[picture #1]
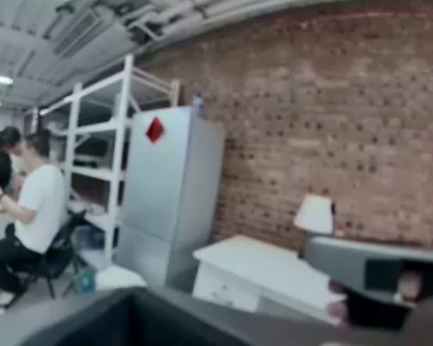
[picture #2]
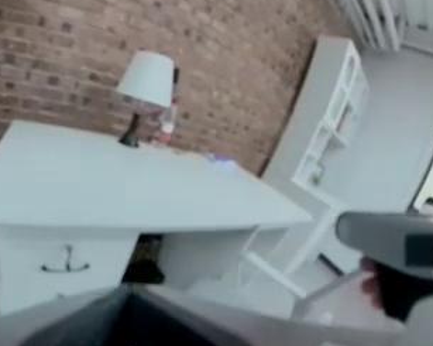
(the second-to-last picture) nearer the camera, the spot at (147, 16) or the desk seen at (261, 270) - The desk seen at (261, 270)
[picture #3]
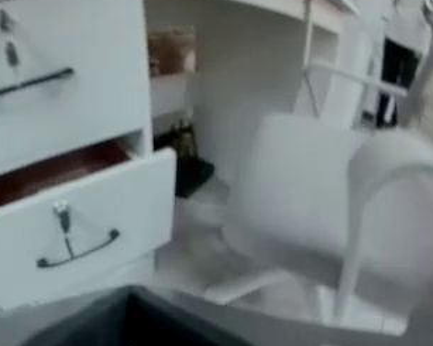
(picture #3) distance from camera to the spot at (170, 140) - 4 feet
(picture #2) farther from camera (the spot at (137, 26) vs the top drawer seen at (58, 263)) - The spot at (137, 26)
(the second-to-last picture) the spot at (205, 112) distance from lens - 4 feet
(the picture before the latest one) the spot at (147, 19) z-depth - 3 feet
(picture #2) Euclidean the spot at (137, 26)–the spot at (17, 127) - 2 feet
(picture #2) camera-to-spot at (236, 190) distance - 3 feet
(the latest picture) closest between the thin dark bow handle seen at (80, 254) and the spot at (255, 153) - The thin dark bow handle seen at (80, 254)
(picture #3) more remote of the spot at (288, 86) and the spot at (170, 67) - The spot at (170, 67)
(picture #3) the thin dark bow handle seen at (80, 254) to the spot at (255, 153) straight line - 1 foot
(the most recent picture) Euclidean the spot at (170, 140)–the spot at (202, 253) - 2 feet
